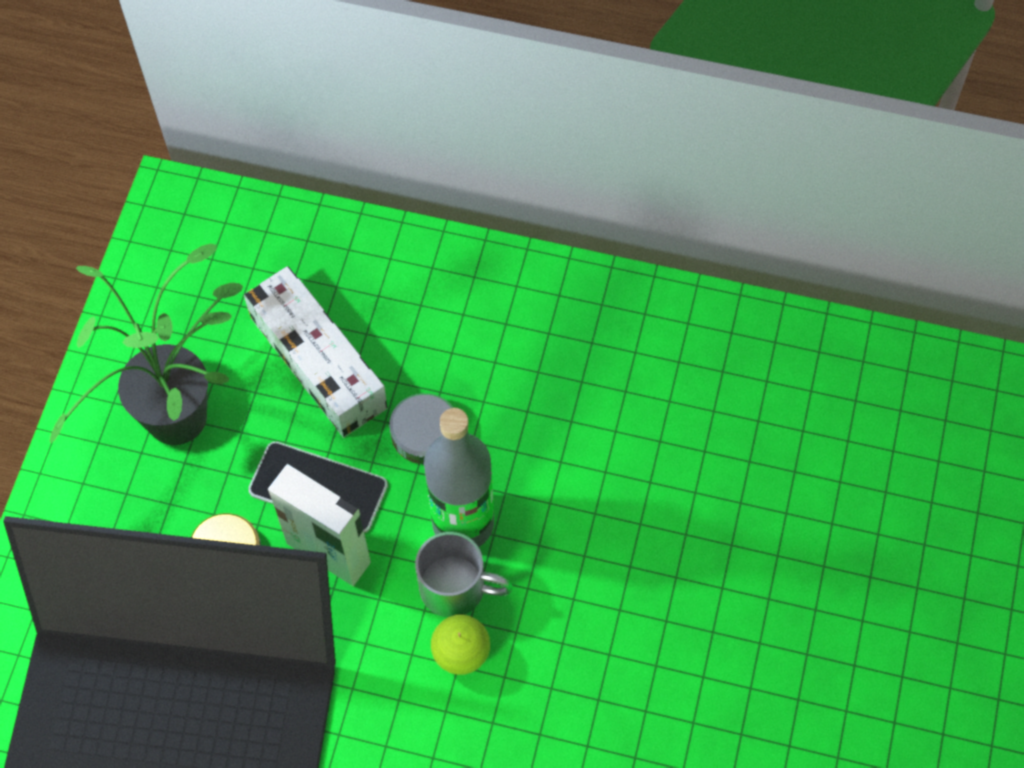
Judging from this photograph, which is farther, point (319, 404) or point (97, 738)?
point (319, 404)

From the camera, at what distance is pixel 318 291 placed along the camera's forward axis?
2446 mm

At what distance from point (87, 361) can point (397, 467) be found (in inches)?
16.76

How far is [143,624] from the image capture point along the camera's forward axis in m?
2.20

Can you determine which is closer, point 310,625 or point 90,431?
point 310,625

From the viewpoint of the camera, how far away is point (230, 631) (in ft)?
7.17

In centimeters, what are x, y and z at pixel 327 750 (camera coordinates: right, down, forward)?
(-21.4, 42.5, 218.8)

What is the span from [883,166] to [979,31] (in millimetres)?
924

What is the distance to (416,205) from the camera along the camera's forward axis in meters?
2.63

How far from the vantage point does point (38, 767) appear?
217.0cm

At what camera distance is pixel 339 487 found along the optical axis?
7.609 feet

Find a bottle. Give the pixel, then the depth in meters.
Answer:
(460, 480), 2.110 meters

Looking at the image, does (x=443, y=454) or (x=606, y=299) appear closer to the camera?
(x=443, y=454)

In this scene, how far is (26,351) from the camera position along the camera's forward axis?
3358mm

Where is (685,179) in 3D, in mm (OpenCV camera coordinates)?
(220, -260, 2399)

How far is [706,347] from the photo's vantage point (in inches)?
94.70

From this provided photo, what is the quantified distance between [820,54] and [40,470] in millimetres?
1449

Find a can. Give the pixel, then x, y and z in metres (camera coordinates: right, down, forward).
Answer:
(417, 425), at (-0.116, 0.051, 2.325)

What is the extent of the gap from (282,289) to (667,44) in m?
0.98
